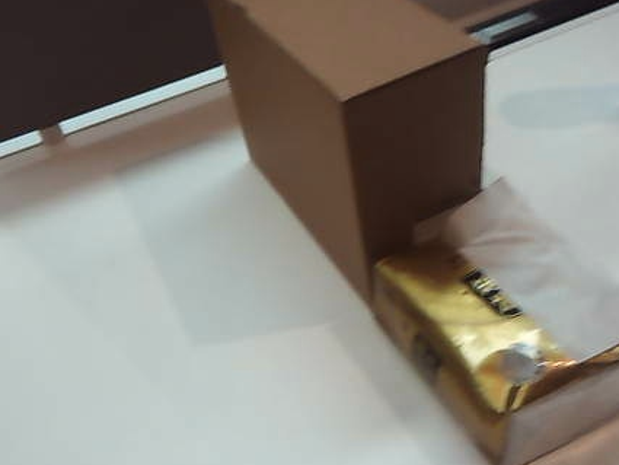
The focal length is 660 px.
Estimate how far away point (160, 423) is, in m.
0.42
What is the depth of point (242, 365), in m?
0.45
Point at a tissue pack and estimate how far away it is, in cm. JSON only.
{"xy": [526, 397], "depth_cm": 33.2}
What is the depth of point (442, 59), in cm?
34.9
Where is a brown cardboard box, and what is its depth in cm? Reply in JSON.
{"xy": [357, 89], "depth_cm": 34.4}
